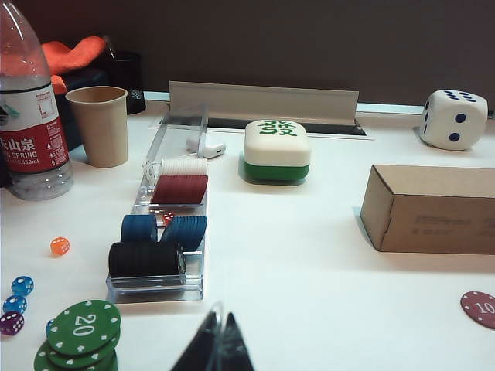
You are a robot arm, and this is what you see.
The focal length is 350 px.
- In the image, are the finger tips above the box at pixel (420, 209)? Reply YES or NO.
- NO
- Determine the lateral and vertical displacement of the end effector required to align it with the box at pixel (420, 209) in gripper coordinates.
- right: 0.163m and down: 0.100m
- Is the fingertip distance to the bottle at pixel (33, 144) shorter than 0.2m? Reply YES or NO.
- NO
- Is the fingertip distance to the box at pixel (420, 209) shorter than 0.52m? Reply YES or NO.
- YES
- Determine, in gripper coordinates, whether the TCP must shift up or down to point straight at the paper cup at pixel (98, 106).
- down
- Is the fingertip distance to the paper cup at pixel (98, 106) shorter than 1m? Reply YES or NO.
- YES
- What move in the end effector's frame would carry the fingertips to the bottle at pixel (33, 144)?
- left: 0.226m, down: 0.063m and forward: 0.280m
